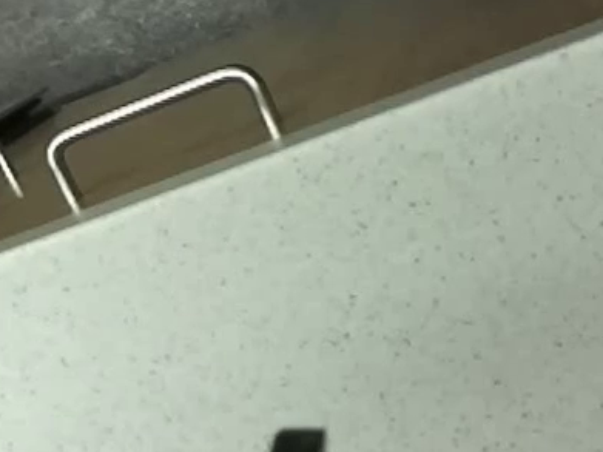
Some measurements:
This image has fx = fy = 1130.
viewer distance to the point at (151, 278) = 42.1 centimeters
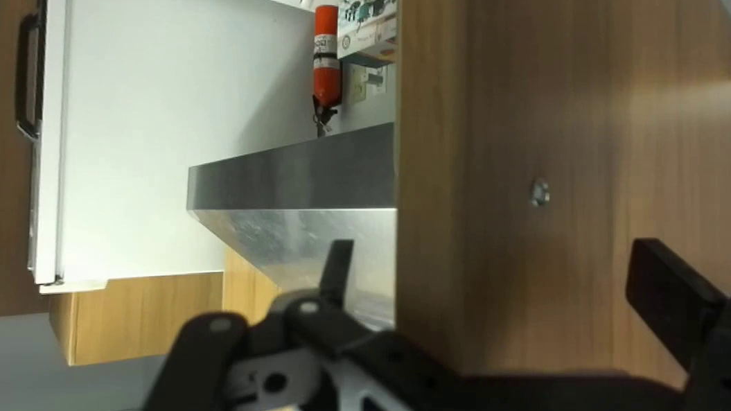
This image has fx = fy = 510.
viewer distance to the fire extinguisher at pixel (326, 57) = 142.7 centimeters
